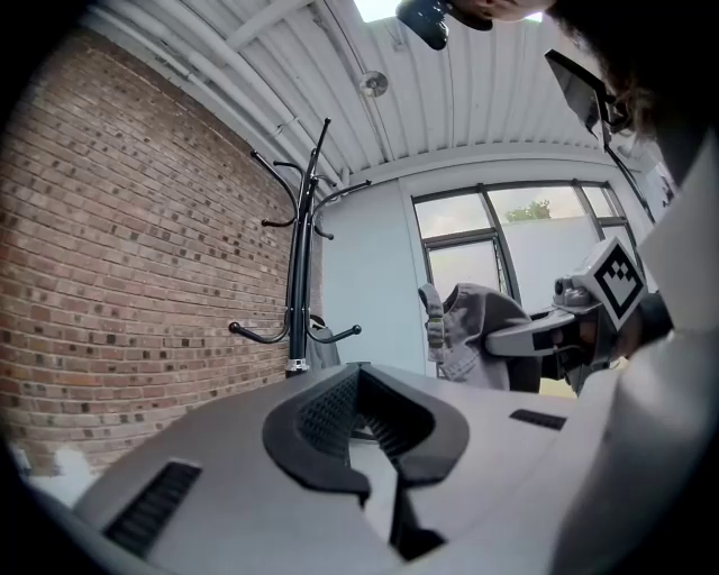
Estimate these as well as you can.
Looking at this photo, what's the depth of point [467, 362]?
A: 0.5 feet
B: 0.3 feet
C: 0.2 feet
A: 0.5 feet
Estimate how far point [337, 354] lies from point [237, 354] in the physical scene.
A: 12.1 feet
B: 5.9 feet
C: 1.4 feet
D: 2.9 feet
D: 2.9 feet
What distance is point [410, 243] from the camera at?
A: 5.4 feet
B: 10.4 feet
C: 20.0 feet
D: 2.8 feet
A: 5.4 feet
Which one is more distant from the lens: point [442, 265] or point [237, 354]?
A: point [442, 265]
B: point [237, 354]
A: point [442, 265]
